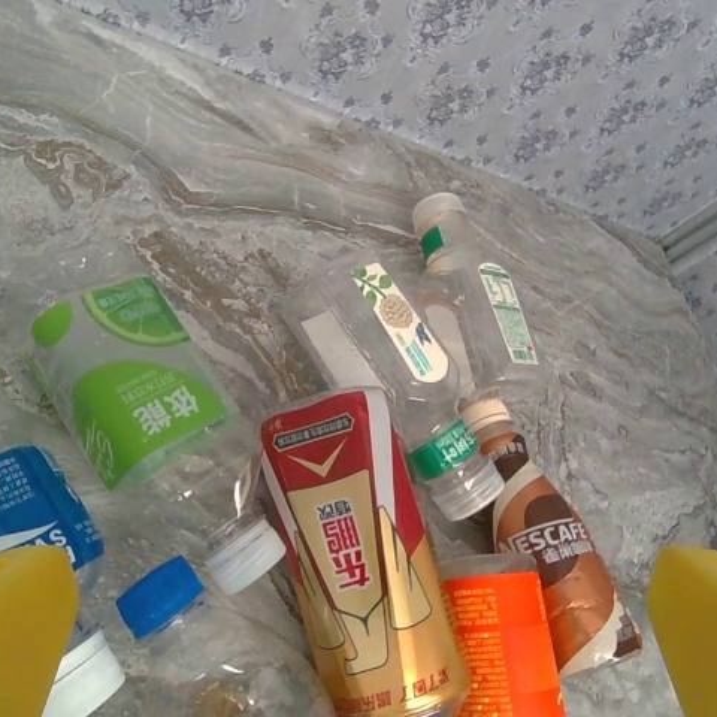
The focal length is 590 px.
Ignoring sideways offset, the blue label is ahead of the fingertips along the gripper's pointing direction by 7.9 cm.
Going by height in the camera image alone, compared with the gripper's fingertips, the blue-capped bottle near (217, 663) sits lower.
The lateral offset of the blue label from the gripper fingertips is 11.3 cm left.
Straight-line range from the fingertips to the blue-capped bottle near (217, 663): 20.0 cm.
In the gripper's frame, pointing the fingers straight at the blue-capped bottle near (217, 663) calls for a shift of 6.2 cm left and 15.9 cm down.
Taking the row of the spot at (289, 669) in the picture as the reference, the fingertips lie above it.
